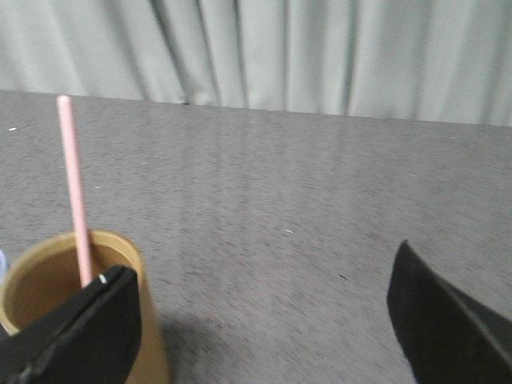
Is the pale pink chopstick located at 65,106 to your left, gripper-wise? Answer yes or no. yes
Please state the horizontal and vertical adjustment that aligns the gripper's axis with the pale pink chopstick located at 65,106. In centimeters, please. 12.3 to the left / 2.8 up
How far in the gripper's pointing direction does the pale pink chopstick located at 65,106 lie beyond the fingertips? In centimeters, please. 15.3
